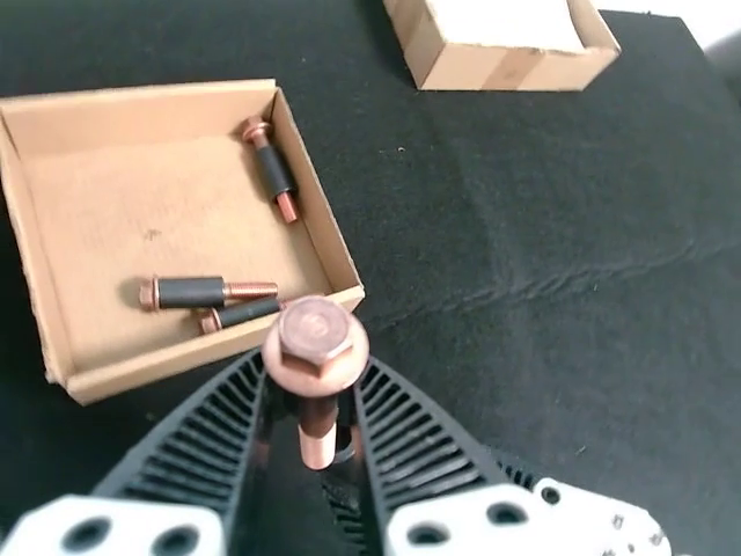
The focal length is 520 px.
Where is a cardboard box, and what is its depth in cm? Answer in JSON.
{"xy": [117, 197], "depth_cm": 32.0}
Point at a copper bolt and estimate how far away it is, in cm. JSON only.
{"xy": [315, 338], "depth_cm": 10.2}
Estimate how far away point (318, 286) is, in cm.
32.6
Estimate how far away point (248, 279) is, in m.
0.316
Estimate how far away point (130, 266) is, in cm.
30.1
